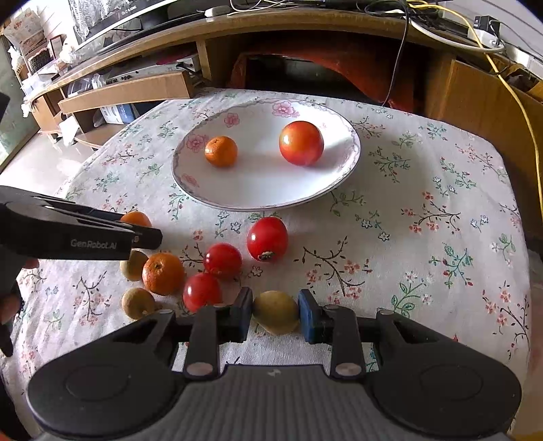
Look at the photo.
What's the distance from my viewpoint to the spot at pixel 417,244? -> 18.5 cm.
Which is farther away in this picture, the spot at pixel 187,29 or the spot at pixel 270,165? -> The spot at pixel 187,29.
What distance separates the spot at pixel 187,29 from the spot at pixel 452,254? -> 48.0 cm.
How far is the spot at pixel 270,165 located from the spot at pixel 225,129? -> 8.7 cm.
